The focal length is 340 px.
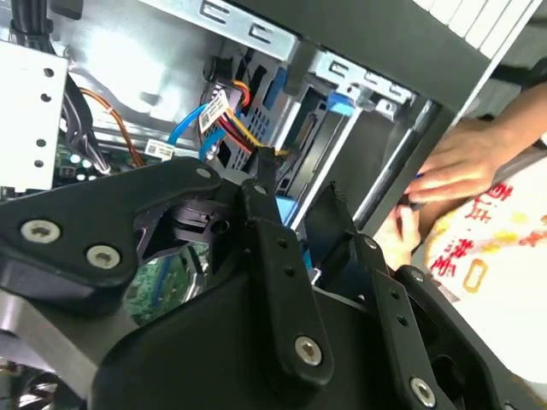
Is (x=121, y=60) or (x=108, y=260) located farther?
(x=121, y=60)

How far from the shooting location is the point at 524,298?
2.006 ft

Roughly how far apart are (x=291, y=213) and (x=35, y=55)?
0.162m

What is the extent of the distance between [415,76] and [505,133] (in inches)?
16.36

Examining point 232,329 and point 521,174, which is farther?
point 521,174

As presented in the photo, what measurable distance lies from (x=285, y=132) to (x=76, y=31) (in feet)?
0.602

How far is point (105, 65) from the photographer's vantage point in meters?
0.273

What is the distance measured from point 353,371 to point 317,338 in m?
0.013

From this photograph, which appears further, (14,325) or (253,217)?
(253,217)

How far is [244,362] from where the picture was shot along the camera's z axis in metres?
0.063

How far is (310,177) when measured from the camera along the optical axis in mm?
231

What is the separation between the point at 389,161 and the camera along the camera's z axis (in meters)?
0.233

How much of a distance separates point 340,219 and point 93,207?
3.49 inches

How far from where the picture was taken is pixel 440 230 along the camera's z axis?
737 millimetres

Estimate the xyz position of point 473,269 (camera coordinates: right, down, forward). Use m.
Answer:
(0.404, 0.133, 0.675)

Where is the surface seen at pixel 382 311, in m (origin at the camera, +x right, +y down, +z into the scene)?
(0.028, 0.027, 0.084)

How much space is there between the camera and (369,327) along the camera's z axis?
0.282 feet

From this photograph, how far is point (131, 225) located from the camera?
0.075 metres

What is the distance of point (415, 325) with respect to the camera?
3.33 inches

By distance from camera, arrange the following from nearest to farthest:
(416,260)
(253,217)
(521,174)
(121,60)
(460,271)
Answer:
(253,217) → (121,60) → (521,174) → (460,271) → (416,260)

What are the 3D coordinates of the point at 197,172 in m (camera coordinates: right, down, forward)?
(-0.024, -0.010, 0.110)

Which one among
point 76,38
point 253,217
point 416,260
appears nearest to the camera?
point 253,217

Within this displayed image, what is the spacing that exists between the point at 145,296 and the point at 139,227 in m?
0.384
